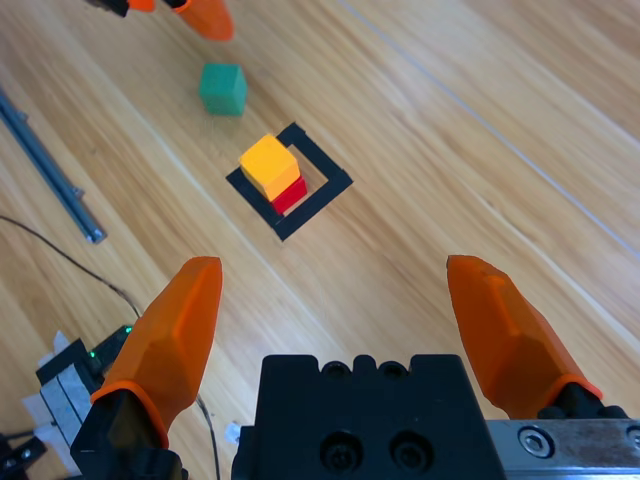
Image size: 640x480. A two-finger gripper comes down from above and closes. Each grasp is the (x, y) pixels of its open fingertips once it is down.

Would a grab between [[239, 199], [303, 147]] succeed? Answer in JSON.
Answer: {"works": true}

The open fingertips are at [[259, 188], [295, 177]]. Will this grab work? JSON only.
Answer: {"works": false, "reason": "too_narrow"}

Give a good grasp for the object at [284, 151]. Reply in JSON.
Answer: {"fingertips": [[249, 195], [297, 153]]}

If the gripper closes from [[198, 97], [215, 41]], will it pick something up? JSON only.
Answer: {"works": false, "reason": "slips"}

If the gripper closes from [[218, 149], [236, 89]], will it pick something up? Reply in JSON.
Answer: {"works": false, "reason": "finger_hits_object"}

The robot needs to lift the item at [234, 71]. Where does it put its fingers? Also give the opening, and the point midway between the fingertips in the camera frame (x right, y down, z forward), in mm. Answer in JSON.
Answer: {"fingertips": [[197, 105], [252, 107]], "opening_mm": 66, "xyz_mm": [-110, -164, 452]}

